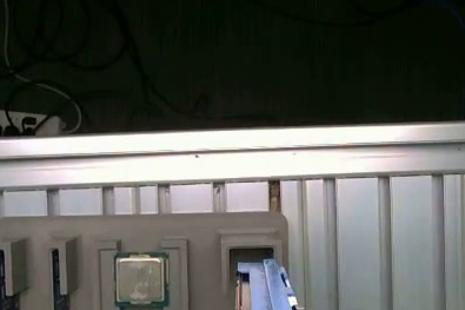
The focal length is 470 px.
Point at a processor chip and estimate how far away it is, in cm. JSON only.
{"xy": [143, 279], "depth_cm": 31.6}
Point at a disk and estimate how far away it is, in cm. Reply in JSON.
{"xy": [272, 302], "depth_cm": 18.1}
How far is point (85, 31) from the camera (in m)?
1.148
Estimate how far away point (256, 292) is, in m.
0.197
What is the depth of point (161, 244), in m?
0.319
